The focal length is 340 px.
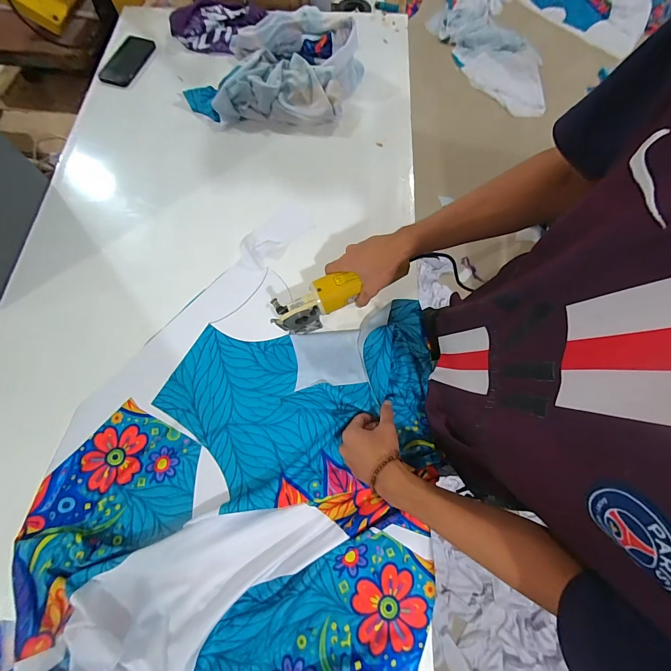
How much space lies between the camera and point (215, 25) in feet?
2.881

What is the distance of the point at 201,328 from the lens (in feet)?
2.039

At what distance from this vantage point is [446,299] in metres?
1.488

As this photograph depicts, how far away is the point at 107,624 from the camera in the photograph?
1.423 ft

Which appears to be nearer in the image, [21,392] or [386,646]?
[386,646]

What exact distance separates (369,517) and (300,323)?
0.322m

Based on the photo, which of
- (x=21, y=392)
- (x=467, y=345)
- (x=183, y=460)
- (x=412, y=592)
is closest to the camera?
(x=467, y=345)

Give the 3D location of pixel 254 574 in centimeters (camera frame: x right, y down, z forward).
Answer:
(-11.5, 33.9, 47.6)

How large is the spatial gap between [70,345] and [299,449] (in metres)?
0.492

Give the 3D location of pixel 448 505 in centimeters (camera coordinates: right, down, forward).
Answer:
(13.5, 20.4, 40.3)

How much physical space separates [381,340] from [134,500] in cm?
46.2

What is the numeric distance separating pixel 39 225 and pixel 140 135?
0.297 m

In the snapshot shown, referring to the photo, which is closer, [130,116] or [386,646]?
[386,646]

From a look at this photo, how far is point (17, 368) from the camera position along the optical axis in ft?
1.980

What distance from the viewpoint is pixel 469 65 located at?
1.894 meters

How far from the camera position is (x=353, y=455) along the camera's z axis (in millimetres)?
481

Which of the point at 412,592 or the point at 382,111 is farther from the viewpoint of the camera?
the point at 382,111

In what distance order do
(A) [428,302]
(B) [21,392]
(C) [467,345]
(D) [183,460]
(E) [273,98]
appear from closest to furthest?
(C) [467,345], (D) [183,460], (B) [21,392], (E) [273,98], (A) [428,302]

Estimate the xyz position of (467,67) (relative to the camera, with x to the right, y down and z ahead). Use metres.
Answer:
(0.746, -1.515, 1.902)

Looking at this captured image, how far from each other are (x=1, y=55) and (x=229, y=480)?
4.814ft

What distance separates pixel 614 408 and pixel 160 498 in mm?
576

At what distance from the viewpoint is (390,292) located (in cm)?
63.2

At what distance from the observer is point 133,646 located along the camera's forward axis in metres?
0.434
